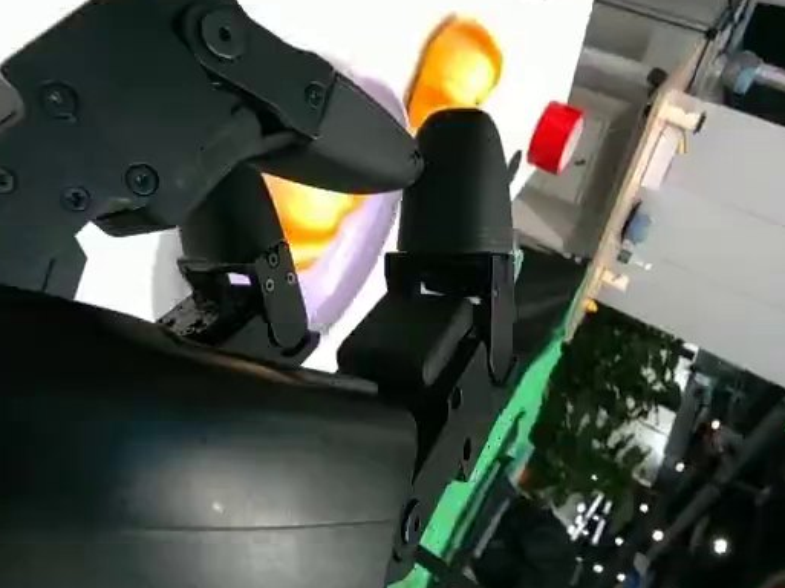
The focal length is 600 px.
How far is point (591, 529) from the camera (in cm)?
488.0
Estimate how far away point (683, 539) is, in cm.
535.6
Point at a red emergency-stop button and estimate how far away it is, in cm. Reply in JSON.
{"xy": [556, 138], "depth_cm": 80.9}
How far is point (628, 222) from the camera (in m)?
2.416
